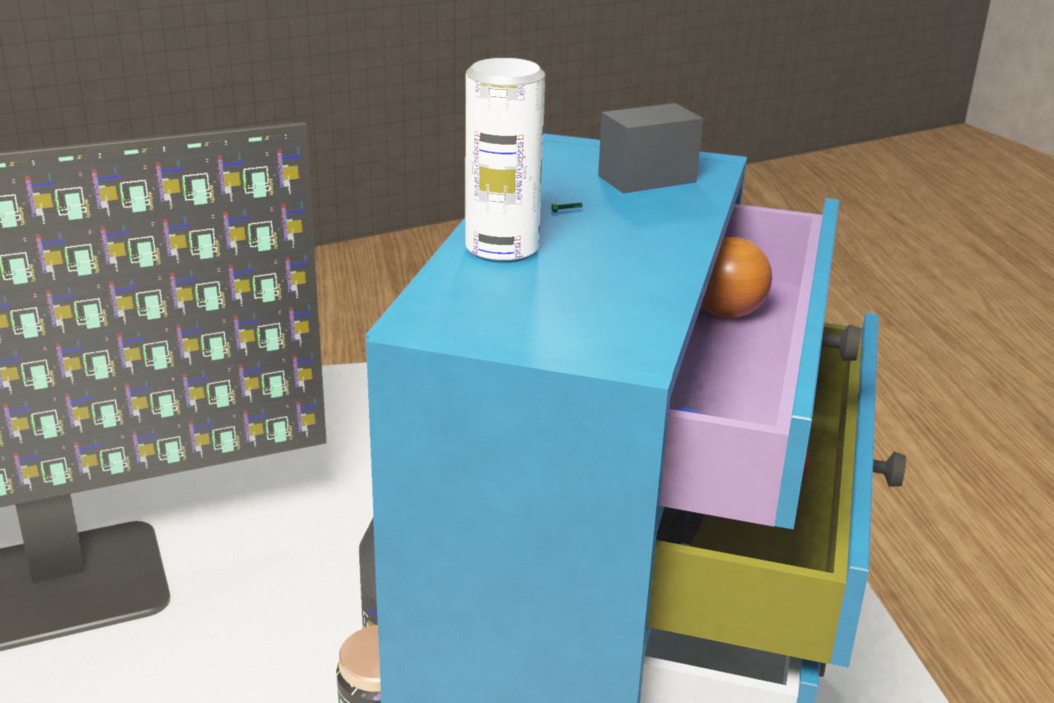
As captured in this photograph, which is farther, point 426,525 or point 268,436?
point 268,436

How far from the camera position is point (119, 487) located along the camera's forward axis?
1.50 metres

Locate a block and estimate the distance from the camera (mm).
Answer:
(650, 147), 968 mm

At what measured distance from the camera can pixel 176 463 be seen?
131.1 cm

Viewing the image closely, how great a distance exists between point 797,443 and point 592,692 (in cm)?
23.9

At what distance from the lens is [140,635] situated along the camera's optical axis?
1268 millimetres

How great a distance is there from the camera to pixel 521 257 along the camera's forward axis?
850 mm

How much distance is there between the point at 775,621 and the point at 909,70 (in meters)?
4.24

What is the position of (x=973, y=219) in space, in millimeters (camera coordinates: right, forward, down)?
(1487, 4003, -440)

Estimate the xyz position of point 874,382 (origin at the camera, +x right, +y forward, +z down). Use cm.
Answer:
(27.8, 96.2, 2.5)

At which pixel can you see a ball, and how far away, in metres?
(738, 279), 0.963 metres

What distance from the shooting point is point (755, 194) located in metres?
4.14

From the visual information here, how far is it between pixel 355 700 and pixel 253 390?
1.324 ft

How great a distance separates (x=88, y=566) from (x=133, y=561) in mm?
49

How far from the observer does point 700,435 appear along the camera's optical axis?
0.74m

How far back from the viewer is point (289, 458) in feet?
5.13

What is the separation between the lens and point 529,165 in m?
0.82

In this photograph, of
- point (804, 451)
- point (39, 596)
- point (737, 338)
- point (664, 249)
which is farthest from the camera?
point (39, 596)

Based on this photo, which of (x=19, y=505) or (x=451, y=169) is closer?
(x=19, y=505)
